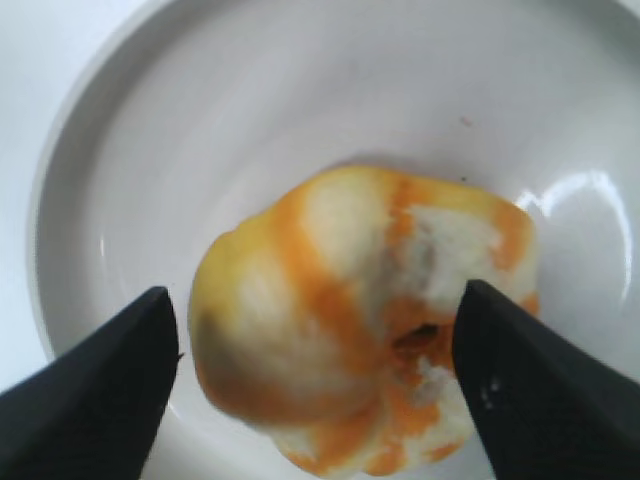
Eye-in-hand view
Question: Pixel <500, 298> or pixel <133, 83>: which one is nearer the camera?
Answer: pixel <500, 298>

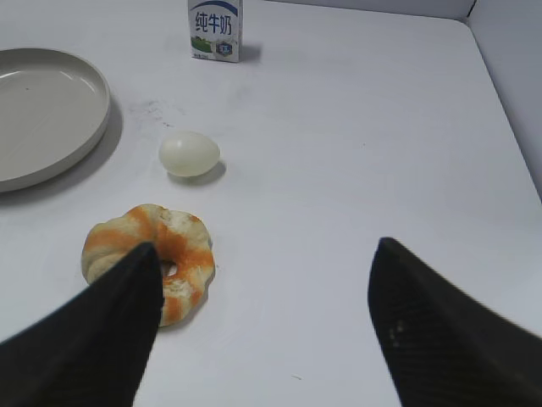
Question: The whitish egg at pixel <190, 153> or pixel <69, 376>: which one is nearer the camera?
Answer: pixel <69, 376>

